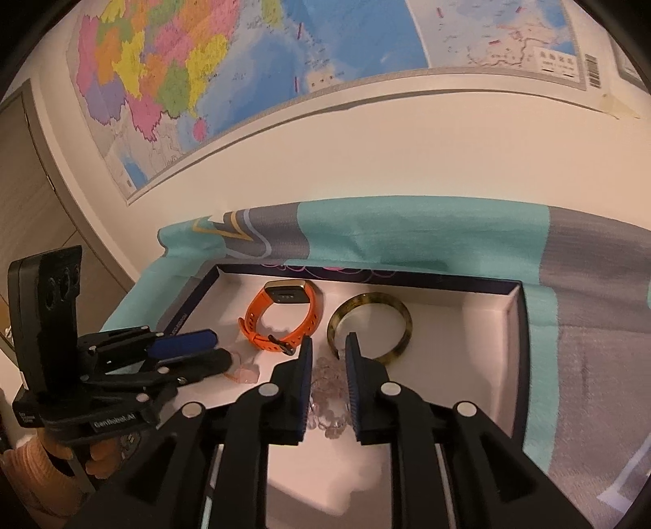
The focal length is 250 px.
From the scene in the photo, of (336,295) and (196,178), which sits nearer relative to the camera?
(336,295)

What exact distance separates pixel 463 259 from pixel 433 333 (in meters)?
0.091

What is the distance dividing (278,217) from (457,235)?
0.655 ft

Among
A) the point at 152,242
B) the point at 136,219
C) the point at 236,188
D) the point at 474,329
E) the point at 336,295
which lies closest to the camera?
the point at 474,329

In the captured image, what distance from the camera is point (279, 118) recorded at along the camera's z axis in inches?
8.19

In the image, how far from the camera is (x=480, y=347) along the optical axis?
0.138m

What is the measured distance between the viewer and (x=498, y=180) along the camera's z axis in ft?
0.524

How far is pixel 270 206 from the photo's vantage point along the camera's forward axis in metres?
0.298

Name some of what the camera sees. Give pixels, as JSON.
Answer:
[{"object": "clear bead bracelet", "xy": [330, 401]}]

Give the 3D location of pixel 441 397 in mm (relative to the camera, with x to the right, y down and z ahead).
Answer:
(69, 70, 127)

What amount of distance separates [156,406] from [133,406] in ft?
0.052

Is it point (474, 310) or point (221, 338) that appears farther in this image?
point (221, 338)

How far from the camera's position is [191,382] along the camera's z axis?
0.428 feet

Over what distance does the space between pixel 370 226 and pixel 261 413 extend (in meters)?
0.203

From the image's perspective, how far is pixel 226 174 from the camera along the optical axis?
297 millimetres

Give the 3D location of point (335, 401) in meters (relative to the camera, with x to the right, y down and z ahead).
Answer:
(0.006, 0.076, 0.146)

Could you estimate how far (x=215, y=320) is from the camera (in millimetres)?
243

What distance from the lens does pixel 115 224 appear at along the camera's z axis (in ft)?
2.461
